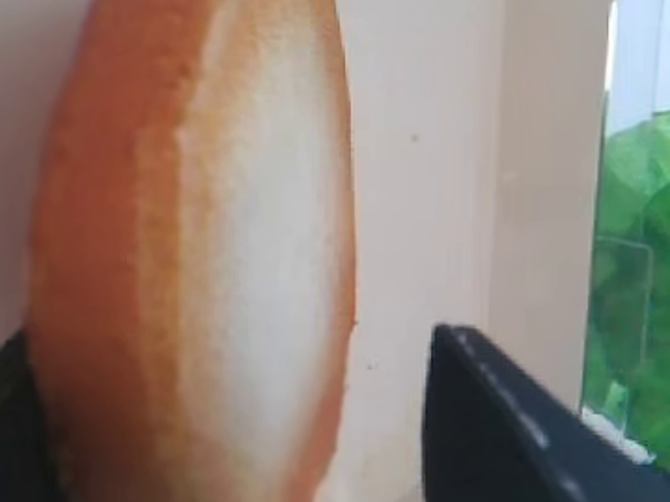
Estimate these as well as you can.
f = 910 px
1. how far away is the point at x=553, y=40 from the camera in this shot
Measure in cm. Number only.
22.7
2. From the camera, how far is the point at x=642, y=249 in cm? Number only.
27.5
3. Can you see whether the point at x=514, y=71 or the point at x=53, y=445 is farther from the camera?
point at x=514, y=71
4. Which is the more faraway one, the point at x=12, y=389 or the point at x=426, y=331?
point at x=426, y=331
